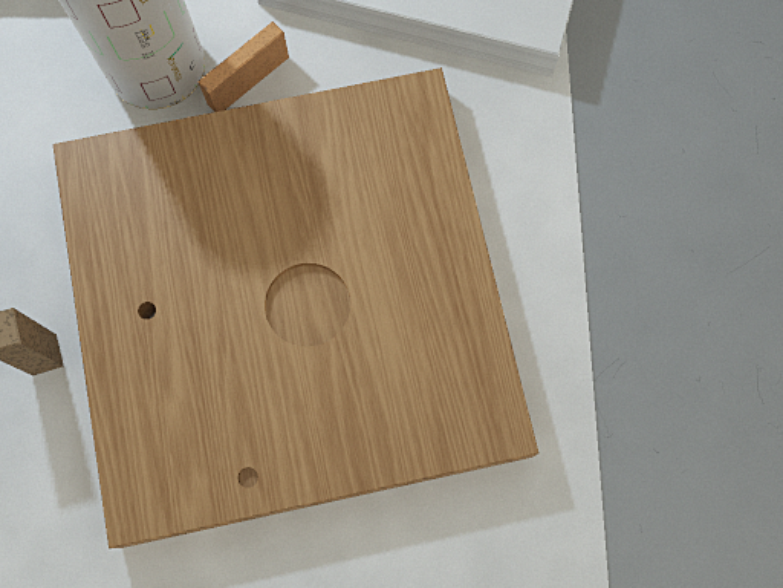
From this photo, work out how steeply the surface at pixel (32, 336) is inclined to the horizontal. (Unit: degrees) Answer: 90 deg
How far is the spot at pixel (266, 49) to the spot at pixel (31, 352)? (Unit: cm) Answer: 19.2 cm
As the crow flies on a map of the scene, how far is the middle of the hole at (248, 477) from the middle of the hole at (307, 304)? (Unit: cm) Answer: 8.7 cm
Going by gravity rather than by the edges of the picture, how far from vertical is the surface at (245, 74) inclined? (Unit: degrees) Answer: 1 deg
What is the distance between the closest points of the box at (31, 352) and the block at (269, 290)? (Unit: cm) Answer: 1.5 cm
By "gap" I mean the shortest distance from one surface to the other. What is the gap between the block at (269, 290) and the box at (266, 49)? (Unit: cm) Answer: 0.8 cm
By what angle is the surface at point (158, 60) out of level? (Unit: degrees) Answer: 90 deg
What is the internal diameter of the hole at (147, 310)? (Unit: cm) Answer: 0.9 cm
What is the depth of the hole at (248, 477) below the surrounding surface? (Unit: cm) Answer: 0.4 cm
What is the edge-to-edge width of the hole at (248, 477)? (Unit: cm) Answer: 0.9 cm
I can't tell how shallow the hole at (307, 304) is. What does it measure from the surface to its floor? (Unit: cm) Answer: 0.4 cm
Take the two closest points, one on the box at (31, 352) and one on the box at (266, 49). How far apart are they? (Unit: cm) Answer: 14.2 cm
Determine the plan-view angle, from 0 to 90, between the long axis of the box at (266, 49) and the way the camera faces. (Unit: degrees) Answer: 47 deg
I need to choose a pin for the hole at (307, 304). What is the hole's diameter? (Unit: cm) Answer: 4.2 cm
